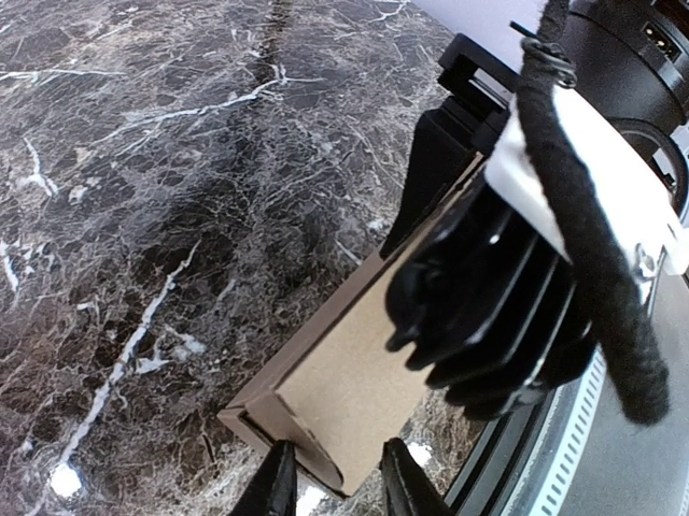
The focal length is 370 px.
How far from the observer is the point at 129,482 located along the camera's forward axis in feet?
0.516

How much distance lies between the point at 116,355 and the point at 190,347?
45 millimetres

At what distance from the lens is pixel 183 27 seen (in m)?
0.315

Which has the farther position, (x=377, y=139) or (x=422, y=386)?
(x=377, y=139)

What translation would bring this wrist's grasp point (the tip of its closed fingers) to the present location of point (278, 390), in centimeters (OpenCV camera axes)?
(-1.9, -1.6, 1.0)

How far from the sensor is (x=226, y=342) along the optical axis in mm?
212

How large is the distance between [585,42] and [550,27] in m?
0.036

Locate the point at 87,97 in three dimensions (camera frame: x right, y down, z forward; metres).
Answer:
(-0.209, -0.137, 0.243)

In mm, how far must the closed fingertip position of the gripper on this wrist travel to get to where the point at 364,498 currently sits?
143

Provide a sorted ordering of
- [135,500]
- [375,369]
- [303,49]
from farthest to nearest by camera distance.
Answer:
[303,49] > [135,500] > [375,369]

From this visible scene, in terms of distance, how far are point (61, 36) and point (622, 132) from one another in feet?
1.479

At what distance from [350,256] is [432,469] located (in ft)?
0.537

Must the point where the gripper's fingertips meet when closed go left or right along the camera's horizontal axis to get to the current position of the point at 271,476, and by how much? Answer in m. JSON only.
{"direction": "left", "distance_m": 0.016}

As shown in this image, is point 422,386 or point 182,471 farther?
point 182,471

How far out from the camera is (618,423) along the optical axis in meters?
0.298

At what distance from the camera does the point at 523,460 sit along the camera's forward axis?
24.2cm

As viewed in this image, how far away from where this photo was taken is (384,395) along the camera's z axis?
0.423ft

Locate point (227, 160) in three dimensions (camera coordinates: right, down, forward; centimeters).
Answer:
(-8.1, -7.5, 26.6)

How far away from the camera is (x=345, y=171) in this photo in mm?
301

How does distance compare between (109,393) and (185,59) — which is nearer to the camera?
(109,393)

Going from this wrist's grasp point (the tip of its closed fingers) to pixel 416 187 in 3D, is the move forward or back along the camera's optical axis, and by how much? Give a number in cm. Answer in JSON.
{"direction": "forward", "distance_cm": 4.2}

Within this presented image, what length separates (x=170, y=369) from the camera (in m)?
0.193

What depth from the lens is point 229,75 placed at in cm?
30.4

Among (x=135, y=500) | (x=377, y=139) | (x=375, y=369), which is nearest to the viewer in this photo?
(x=375, y=369)

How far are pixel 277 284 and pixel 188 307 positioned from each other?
2.34 inches

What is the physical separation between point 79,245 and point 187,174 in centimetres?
9.3

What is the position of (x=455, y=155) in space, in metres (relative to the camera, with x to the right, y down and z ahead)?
(0.040, -0.035, 0.116)
